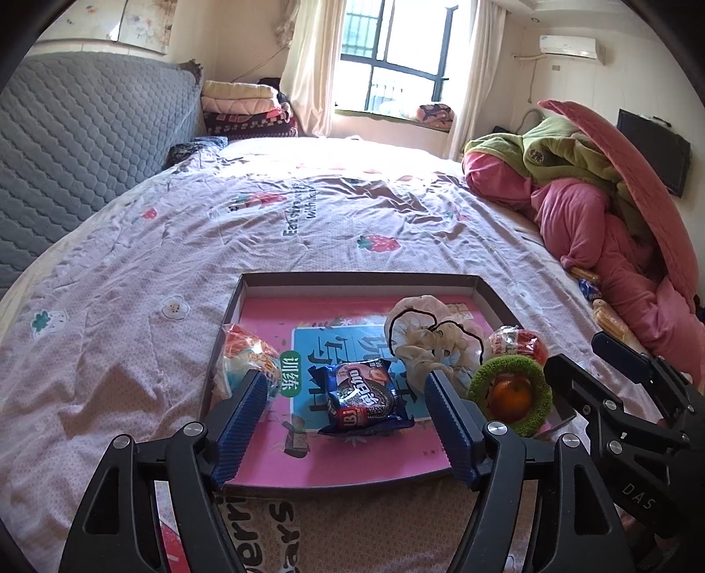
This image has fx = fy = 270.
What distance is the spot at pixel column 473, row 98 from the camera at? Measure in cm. 205.8 centimetres.
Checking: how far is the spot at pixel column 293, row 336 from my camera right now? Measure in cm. 26.6 centimetres.
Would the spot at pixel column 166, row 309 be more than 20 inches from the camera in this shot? No.
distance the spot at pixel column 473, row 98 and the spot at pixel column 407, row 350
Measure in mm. 3155 millimetres.
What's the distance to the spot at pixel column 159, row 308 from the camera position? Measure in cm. 24.9 centimetres.
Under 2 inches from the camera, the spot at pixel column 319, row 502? No.
